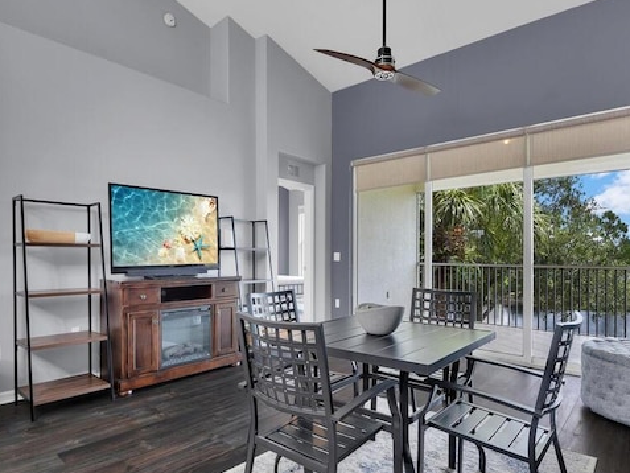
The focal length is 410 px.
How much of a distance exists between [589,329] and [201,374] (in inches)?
162

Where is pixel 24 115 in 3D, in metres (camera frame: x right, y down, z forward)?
(-2.35, -0.97, 3.29)

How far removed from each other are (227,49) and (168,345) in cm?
343

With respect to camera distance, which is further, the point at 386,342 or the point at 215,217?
the point at 215,217

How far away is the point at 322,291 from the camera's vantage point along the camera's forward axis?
5.91 m

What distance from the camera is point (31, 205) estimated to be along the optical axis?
10.9ft

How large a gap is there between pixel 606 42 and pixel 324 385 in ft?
14.0

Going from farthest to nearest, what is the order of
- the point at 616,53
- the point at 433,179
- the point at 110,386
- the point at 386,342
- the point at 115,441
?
the point at 433,179
the point at 616,53
the point at 110,386
the point at 115,441
the point at 386,342

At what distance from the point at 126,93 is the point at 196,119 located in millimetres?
798

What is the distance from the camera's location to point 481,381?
12.4 ft

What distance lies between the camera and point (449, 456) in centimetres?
228

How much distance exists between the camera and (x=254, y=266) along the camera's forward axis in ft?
16.8

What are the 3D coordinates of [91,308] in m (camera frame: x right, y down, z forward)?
(-2.02, 0.65, 3.61)

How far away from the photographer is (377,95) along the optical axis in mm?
5591

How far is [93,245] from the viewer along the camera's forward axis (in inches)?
130

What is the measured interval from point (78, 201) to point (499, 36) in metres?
4.52

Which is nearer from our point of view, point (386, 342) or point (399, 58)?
point (386, 342)

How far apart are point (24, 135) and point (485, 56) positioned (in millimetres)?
4549

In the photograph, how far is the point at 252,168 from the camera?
5.22 meters

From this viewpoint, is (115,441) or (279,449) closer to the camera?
(279,449)

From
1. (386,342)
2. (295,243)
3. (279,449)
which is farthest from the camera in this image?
(295,243)

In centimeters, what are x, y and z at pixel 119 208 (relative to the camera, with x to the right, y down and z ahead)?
(-181, -26, 375)

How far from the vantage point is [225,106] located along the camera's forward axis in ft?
16.0
